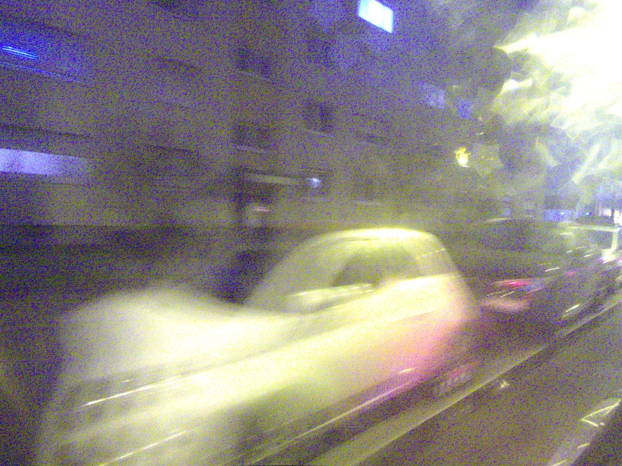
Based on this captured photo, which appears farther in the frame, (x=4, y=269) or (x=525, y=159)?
(x=525, y=159)

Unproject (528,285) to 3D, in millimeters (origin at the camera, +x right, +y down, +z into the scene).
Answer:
(2837, 655, 5279)

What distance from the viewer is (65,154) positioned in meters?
10.8

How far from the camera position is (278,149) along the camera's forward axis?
50.3ft

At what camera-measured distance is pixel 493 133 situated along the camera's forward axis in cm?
2729

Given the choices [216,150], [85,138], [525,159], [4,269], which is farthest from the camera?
[525,159]

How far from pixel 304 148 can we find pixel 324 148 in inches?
43.0

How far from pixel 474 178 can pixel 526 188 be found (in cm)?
777

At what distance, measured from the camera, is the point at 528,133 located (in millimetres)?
29826

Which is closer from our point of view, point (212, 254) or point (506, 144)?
point (212, 254)

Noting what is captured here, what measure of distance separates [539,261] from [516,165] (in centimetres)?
2713

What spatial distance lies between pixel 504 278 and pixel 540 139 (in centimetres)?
3142

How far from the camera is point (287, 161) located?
15.5 meters

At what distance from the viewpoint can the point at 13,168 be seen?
32.2ft

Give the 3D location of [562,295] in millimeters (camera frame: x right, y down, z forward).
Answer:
(3329, 804, 5404)

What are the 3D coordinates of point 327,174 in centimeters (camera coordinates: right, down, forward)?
(73, -264, 1825)

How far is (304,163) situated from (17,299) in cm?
1209

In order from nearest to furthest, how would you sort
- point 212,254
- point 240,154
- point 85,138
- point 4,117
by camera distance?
point 212,254 < point 4,117 < point 85,138 < point 240,154

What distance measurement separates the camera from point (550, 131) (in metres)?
32.4

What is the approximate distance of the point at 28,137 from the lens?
990cm

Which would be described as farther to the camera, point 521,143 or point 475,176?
point 521,143

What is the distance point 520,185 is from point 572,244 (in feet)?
85.7

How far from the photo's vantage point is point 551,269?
617 centimetres
